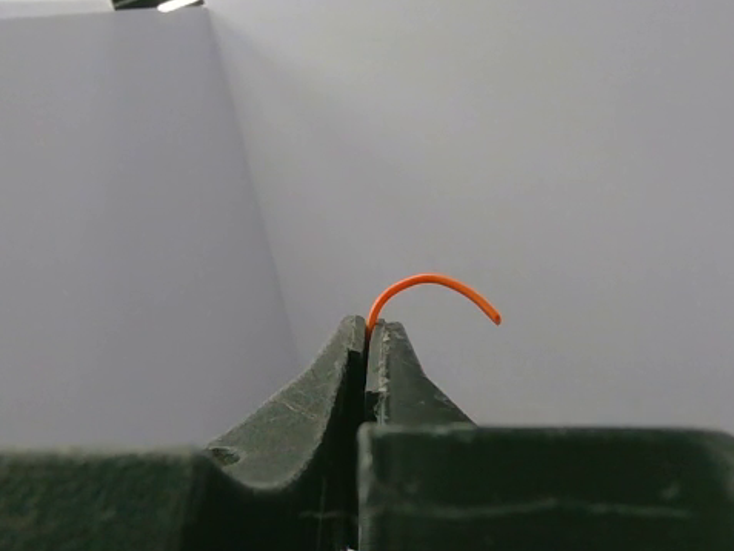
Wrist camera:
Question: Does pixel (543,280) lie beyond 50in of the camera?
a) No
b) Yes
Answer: a

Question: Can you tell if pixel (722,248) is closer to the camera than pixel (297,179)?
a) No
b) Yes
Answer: b

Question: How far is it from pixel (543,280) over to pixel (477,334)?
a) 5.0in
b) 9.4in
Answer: a

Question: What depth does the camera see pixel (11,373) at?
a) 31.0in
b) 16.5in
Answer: a

